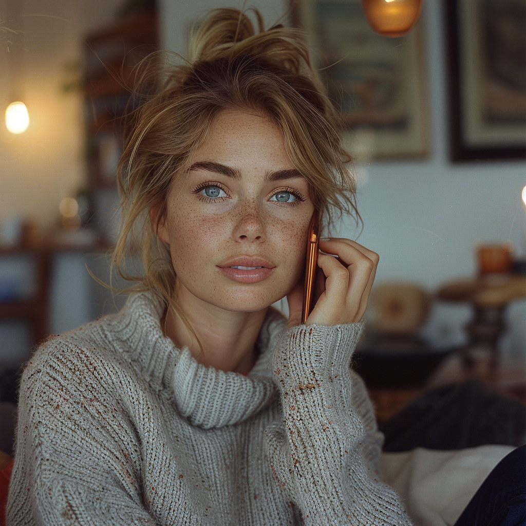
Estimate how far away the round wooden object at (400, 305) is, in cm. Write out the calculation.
Opposite edges: (372, 305), (429, 305)
Physical size ≈ 30.6 cm
Apparent size = 429 − 372 = 57 px
Focal length ≈ 550 px
Depth = focal length × physical size / apparent size = 550 × 30.6 / 57 = 295.3 cm
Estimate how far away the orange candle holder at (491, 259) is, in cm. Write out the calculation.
Opposite edges: (476, 259), (511, 259)
Physical size ≈ 15.6 cm
Apparent size = 511 − 476 = 35 px
Depth = focal length × physical size / apparent size = 550 × 15.6 / 35 = 245.1 cm
